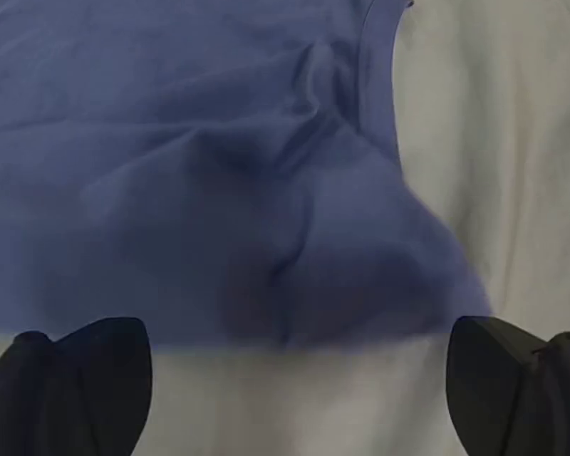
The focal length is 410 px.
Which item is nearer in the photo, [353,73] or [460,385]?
[460,385]

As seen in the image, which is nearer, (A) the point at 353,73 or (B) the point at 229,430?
(B) the point at 229,430

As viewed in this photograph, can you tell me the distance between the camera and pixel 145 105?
0.21 m

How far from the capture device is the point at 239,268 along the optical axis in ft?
0.57

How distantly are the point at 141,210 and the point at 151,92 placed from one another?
0.226 feet

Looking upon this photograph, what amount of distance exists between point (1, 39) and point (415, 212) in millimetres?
348

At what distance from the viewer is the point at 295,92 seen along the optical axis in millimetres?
195

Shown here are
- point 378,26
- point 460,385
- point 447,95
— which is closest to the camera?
point 460,385

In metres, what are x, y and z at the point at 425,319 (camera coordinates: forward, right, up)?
(0.151, 0.054, -0.037)

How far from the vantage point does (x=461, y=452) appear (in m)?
0.13

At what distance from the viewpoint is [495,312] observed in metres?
0.15

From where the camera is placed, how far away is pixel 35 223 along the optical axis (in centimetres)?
20.7

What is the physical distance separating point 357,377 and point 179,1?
247mm

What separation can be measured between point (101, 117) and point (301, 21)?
129 mm

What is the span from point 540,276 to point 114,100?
0.775ft

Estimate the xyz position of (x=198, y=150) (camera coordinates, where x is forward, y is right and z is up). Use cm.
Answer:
(20.0, -4.4, 3.8)

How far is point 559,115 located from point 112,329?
21.3cm

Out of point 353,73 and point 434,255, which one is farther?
point 353,73

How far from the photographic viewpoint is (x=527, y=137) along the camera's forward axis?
0.555 feet

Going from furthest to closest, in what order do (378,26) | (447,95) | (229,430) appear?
(378,26) → (447,95) → (229,430)

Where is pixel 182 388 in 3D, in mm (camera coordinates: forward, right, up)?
(158, -42, -67)

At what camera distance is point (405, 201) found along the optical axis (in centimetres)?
16.7

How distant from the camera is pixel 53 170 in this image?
215 millimetres
